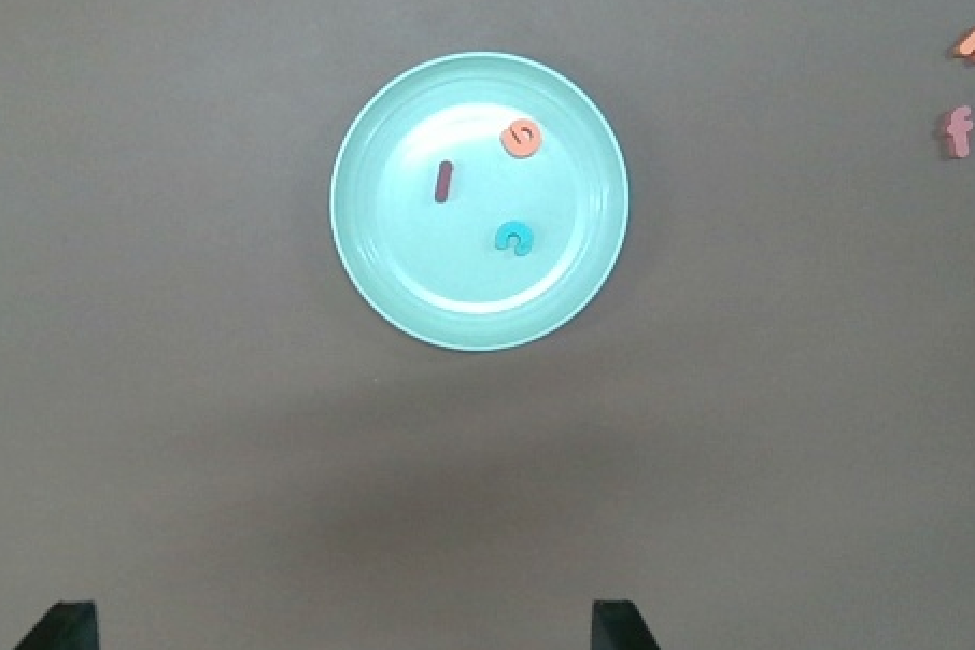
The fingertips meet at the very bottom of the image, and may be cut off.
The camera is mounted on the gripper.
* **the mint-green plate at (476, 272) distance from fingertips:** 42.6 centimetres
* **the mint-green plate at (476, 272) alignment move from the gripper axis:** right: 6.2 centimetres / up: 4.8 centimetres
